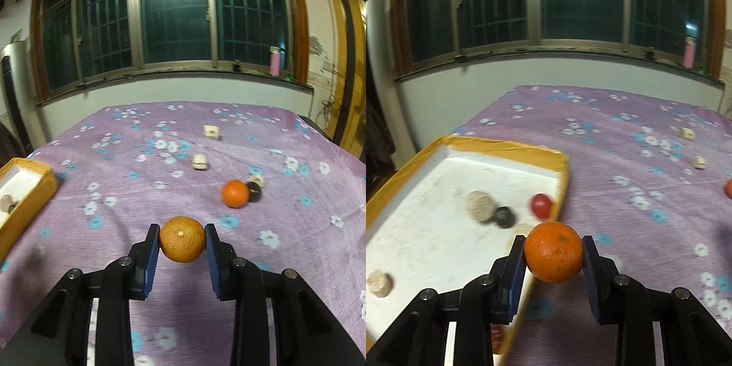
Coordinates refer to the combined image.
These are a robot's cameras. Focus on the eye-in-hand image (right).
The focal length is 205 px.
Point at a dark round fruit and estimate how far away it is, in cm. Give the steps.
Pixel: (504, 217)
Opposite edges: (504, 206), (504, 228)
Apparent span = 228 - 206 = 22 px
Real span ~ 2.3 cm
Distance from the camera = focal length * real span / apparent span = 205 * 2.3 / 22 = 21.4 cm
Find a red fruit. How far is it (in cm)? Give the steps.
Pixel: (540, 205)
Opposite edges: (536, 217), (544, 194)
Apparent span = sqrt((544 - 536)**2 + (217 - 194)**2) = 24 px
Real span ~ 2.7 cm
Distance from the camera = focal length * real span / apparent span = 205 * 2.7 / 24 = 23.1 cm
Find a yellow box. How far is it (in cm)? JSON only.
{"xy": [503, 145], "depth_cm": 28.3}
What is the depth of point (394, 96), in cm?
119.1
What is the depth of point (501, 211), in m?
0.213
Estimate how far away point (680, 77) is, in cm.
97.9
